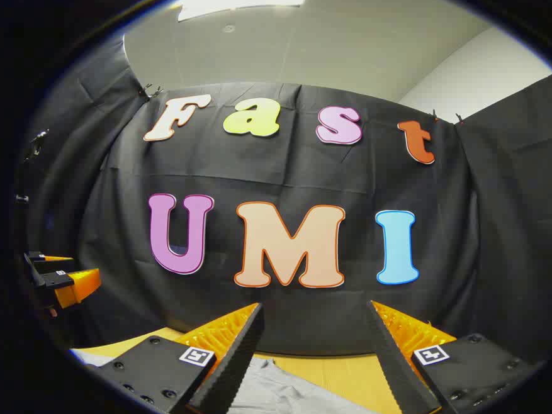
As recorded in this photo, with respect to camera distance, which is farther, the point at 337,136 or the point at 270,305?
the point at 337,136

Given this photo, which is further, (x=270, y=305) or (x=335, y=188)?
(x=335, y=188)

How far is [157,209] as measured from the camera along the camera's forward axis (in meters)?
0.654

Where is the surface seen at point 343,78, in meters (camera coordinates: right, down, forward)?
(0.785, -2.000, 2.091)

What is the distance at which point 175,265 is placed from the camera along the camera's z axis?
63.6 cm

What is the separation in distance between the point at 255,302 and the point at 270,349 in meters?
0.225

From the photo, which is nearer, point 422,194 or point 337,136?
point 422,194

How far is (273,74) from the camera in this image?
2110 millimetres

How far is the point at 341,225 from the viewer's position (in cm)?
67.3

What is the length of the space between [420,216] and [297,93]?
2.837ft

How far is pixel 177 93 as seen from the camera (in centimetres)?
79.3

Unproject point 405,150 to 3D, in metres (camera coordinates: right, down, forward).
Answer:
(0.580, -0.312, 0.758)

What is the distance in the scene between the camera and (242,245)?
67.5cm

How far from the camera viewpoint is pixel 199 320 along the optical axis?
616 mm

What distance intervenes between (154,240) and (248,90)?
83.9 centimetres

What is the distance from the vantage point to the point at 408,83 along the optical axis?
1.861 m

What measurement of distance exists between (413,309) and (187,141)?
113.5cm
